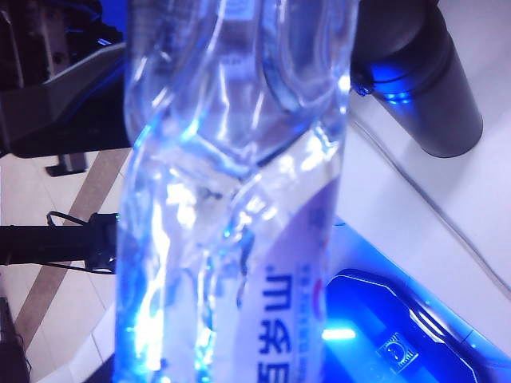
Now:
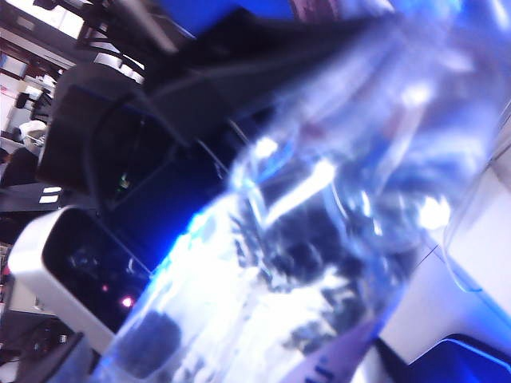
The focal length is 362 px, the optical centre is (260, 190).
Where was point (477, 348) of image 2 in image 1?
[362, 279]
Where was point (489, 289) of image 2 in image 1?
[349, 220]
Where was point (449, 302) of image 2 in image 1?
[336, 243]
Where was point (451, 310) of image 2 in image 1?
[339, 251]
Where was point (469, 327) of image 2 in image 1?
[354, 262]
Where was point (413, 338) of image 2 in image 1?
hidden
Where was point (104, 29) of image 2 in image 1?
out of view
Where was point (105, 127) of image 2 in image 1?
out of view
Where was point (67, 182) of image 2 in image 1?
out of view
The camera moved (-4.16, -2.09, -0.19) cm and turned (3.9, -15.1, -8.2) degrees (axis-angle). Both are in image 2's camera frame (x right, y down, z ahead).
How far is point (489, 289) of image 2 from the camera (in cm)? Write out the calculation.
Same point in image 1: (349, 220)
Lens distortion: small
Without the rotation = (349, 220) rotated by (-3.9, 15.1, 8.2) degrees = (453, 271)
Disparity in x = 453 - 489 = -36 px
Pixels from centre = 453 - 260 = 193 px
Depth = (focal length * move right - pixels from centre * move ahead) / disparity = (362 * (-4.16) - 193 * (-0.19)) / (-36) = (-1505.92 - (-36.67)) / (-36) = -1469.25 / (-36) = 40.8 cm
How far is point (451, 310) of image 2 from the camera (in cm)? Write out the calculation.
Same point in image 1: (339, 251)
Lens distortion: small
Without the rotation = (339, 251) rotated by (-3.9, 15.1, 8.2) degrees = (437, 303)
Disparity in x = 437 - 451 = -14 px
Pixels from centre = 437 - 260 = 177 px
Depth = (focal length * move right - pixels from centre * move ahead) / disparity = (362 * (-4.16) - 177 * (-0.19)) / (-14) = (-1505.92 - (-33.63)) / (-14) = -1472.29 / (-14) = 105.2 cm
